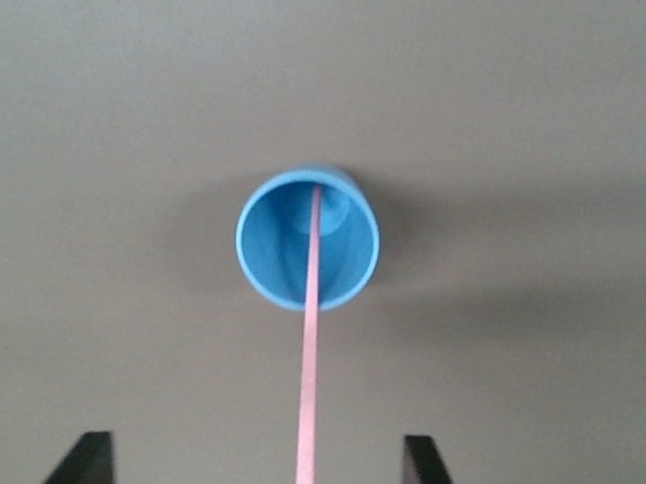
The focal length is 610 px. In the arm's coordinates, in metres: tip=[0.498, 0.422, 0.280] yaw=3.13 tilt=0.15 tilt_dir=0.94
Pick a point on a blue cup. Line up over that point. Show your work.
Blue cup: pixel (272, 231)
Spot straight below the gripper: (307, 272)
Offset right in the image ≈ -0.029 m
Offset up in the image ≈ 0.004 m
Image right, in the arm's axes = (cos(yaw), sin(yaw)) = (cos(3.13), sin(3.13)) = (-1.000, 0.012)
Image up, in the arm's axes = (-sin(yaw), cos(yaw)) = (-0.012, -1.000)
Move = offset right × image right + offset up × image up = -0.029 × (-1.000, 0.012) + 0.004 × (-0.012, -1.000) = (0.029, -0.004) m
Goal = tip + move = (0.498, 0.422) + (0.029, -0.004) = (0.527, 0.418) m
Length of the move = √(0.029² + (-0.004)²) = 0.029 m
Lined up to begin with (within 0.02 m)? 0.029 ≥ 0.02, so no
